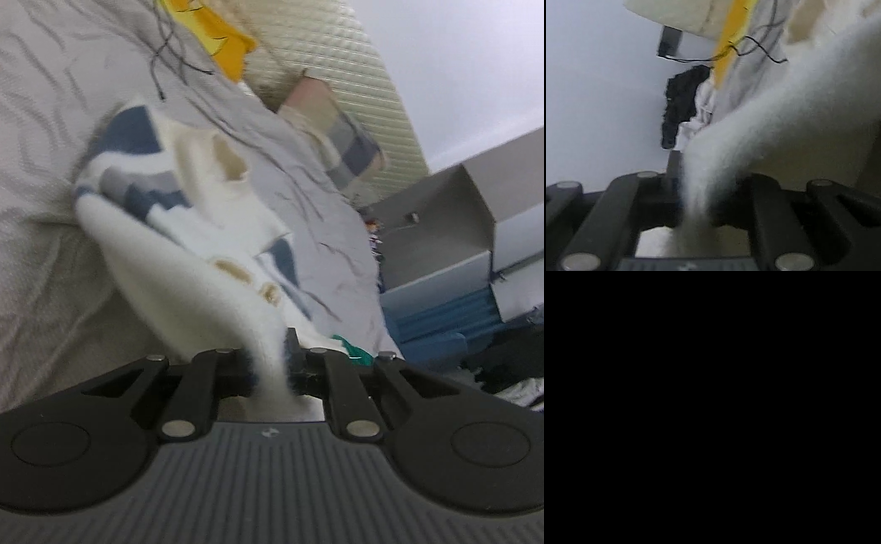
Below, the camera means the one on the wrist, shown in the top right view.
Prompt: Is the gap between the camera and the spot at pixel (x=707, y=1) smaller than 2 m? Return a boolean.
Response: True

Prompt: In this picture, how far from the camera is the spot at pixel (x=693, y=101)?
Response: It's about 1.61 m away.

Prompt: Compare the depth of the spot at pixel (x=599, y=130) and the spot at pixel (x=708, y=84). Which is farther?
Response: The spot at pixel (x=599, y=130) is farther.

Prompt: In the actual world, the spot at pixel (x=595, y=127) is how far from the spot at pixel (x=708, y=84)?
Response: About 0.64 m apart.

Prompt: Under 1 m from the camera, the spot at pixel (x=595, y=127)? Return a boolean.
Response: False

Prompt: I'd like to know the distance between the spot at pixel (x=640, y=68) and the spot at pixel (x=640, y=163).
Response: Close to 0.47 m.

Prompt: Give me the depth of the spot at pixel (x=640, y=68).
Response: It's roughly 1.77 m from the lens.

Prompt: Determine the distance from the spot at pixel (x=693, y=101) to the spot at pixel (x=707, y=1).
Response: Close to 0.45 m.

